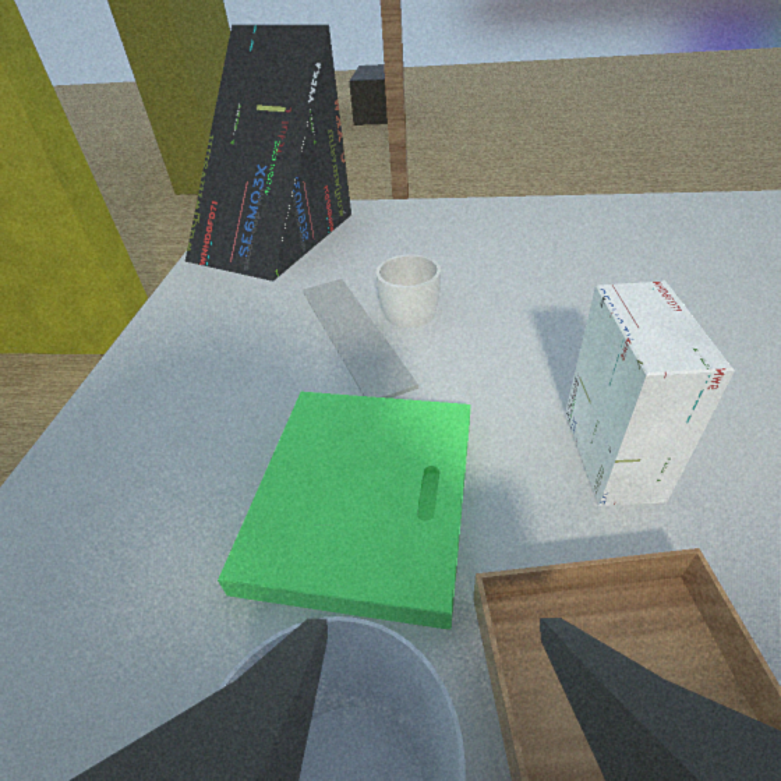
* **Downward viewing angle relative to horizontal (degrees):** 43°
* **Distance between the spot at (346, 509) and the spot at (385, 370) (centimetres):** 11 cm
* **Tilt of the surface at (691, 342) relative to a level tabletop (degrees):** 0°
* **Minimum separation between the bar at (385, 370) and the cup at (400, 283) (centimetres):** 1 cm
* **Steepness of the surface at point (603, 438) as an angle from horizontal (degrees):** 90°
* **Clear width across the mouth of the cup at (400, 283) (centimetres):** 4 cm
